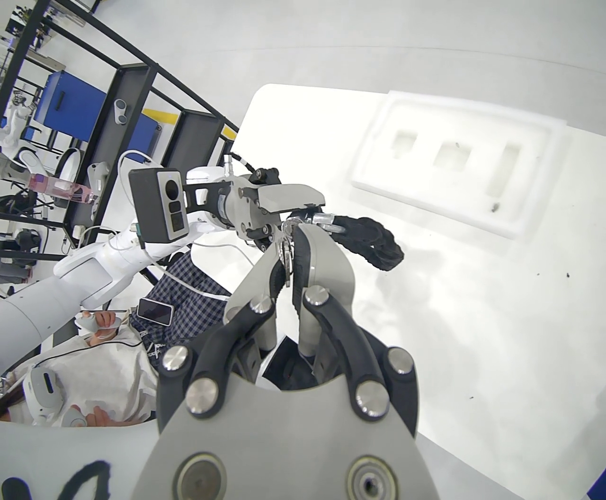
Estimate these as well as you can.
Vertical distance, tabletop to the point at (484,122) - 0.030 m.
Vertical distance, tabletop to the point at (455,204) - 0.029 m.
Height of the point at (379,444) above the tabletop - 0.425 m.
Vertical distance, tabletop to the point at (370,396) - 0.419 m.
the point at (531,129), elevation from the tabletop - 0.030 m.
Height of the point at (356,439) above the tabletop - 0.426 m.
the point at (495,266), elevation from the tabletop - 0.000 m.
